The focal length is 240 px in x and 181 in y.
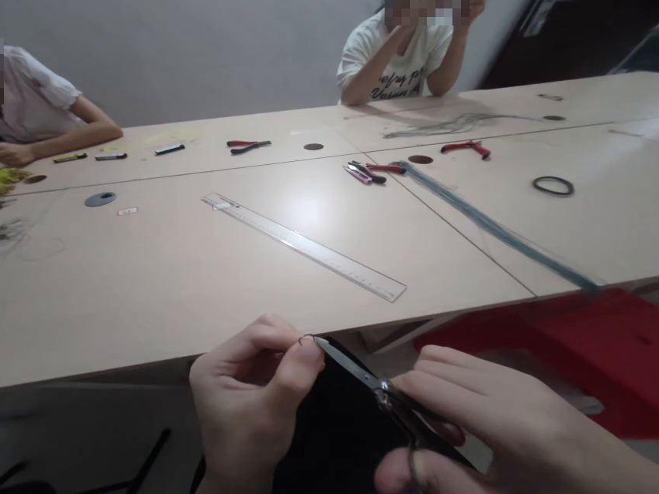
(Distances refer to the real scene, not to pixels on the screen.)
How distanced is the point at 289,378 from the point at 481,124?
37.43 inches

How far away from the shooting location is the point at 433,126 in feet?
2.481

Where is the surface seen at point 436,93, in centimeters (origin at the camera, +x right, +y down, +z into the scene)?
(39.1, -77.3, 100.0)

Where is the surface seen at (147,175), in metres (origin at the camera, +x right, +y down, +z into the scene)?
(-0.430, -0.224, 0.500)

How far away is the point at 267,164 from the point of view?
0.551 metres

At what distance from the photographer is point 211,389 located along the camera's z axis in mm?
117

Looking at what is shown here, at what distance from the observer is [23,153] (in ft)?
1.667

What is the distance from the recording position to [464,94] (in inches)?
39.54

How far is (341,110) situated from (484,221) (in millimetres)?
774

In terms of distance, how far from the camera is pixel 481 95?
0.993 m

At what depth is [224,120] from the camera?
2.652ft

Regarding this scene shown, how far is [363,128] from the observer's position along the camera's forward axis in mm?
743

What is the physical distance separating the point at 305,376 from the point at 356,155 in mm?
621

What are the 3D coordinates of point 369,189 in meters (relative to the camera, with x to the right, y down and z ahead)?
(0.073, -0.148, 0.496)

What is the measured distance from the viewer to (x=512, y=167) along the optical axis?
582 mm
